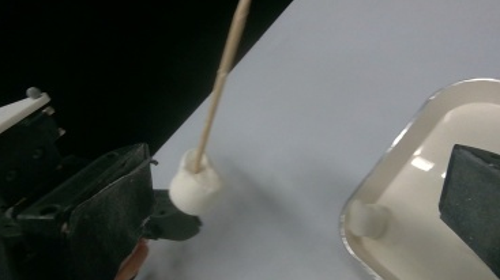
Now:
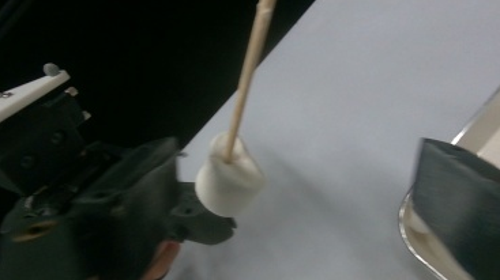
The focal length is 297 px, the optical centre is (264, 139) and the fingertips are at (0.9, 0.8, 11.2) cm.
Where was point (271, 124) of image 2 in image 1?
[237, 134]
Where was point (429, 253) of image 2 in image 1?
[364, 252]
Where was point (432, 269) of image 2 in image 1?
[364, 265]
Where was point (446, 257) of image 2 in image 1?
[377, 256]
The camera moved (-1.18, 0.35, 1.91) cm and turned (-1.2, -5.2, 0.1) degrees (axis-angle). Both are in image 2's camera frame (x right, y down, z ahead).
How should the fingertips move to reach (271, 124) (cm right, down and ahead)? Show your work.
Same point in image 1: (237, 134)
Lens distortion: small
Corrected for the turn = (237, 134) rotated by (1.2, 5.2, -0.1) degrees = (264, 128)
Disparity in x = 264 - 271 = -7 px, too small to triangulate
Depth by eye ≈ 34.7 cm
Right of the camera = (x - centre x) × depth / focal length = (271 - 264) × 34.7 / 297 = 0.8 cm
Down from the camera = (y - centre y) × depth / focal length = (124 - 139) × 34.7 / 297 = -1.8 cm
Offset = (right, down, depth) - fingertips = (0.8, -1.8, 34.7) - (0.9, 0.8, 11.2) = (-0.1, -2.6, 23.5) cm
Between the fingers? no
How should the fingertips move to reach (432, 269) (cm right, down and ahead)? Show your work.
Same point in image 1: (364, 265)
Lens distortion: small
Corrected for the turn = (364, 265) rotated by (1.2, 5.2, -0.1) degrees = (394, 262)
Disparity in x = 394 - 432 = -38 px
Pixels from centre = 394 - 264 = 130 px
Depth = (focal length × move right - pixels from centre × move ahead) / disparity = (297 × (-1.18) - 130 × 1.91) / (-38) = (-350.46 - 248.3) / (-38) = -598.76 / (-38) = 15.8 cm
Right of the camera ≈ 9.1 cm
Down from the camera ≈ 7.0 cm
Offset = (right, down, depth) - fingertips = (9.1, 7.0, 15.8) - (0.9, 0.8, 11.2) = (8.2, 6.2, 4.6) cm
Between the fingers? no
